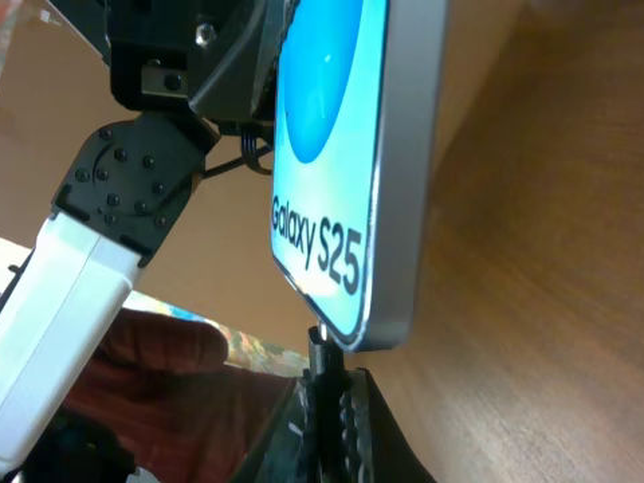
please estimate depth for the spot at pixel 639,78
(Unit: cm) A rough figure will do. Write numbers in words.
Forty-six centimetres.
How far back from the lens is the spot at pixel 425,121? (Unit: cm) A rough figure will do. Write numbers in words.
Five centimetres.
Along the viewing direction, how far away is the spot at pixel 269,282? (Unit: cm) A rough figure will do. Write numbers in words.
Eighty-five centimetres.
